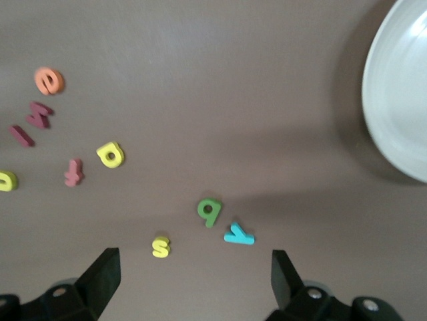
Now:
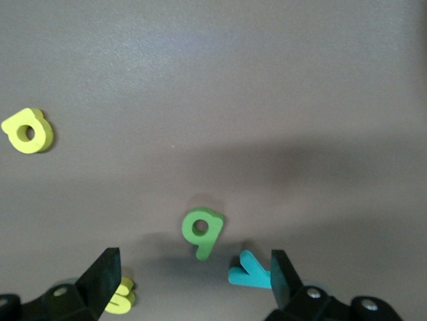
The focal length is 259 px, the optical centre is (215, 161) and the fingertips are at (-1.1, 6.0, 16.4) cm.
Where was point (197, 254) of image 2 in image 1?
[206, 224]
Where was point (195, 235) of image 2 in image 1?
[205, 213]
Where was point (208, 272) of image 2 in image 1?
[212, 234]
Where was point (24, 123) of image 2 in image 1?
[109, 151]
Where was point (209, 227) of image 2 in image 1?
[213, 209]
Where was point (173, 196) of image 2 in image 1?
[192, 192]
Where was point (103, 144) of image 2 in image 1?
[152, 161]
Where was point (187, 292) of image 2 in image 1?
[200, 246]
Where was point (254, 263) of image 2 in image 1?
[238, 229]
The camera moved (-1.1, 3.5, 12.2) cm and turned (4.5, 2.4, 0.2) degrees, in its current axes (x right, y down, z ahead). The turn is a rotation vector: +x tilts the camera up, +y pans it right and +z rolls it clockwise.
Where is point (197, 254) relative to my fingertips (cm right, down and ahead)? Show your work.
Same point in image 1: (206, 224)
Lens distortion: small
With the camera's turn undone = (206, 224) rotated by (-4.5, -2.4, -0.2) degrees = (195, 246)
Parallax in y = 246 - 254 = -8 px, too small to triangulate
Estimated depth ≈ 16.8 cm
Right of the camera = (x - centre x) * depth / focal length = (197 - 215) * 16.8 / 259 = -1.2 cm
Down from the camera = (y - centre y) * depth / focal length = (254 - 161) * 16.8 / 259 = 6.0 cm
From the fingertips = (right, down, depth) - fingertips = (-1.2, 6.0, 16.8) - (-1.1, 6.0, 16.4) = (-0.1, 0.0, 0.4) cm
Would the fingertips close on that exact spot? yes
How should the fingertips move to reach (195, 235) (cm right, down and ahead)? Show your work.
Same point in image 1: (205, 213)
Lens distortion: small
With the camera's turn undone = (205, 213) rotated by (-4.5, -2.4, -0.2) degrees = (194, 235)
Parallax in x = 194 - 195 = -1 px, too small to triangulate
Estimated depth ≈ 16.5 cm
Right of the camera = (x - centre x) * depth / focal length = (195 - 215) * 16.5 / 259 = -1.3 cm
Down from the camera = (y - centre y) * depth / focal length = (235 - 161) * 16.5 / 259 = 4.7 cm
From the fingertips = (right, down, depth) - fingertips = (-1.3, 4.7, 16.5) - (-1.1, 6.0, 16.4) = (-0.2, -1.3, 0.1) cm
Would the fingertips close on that exact spot? maybe
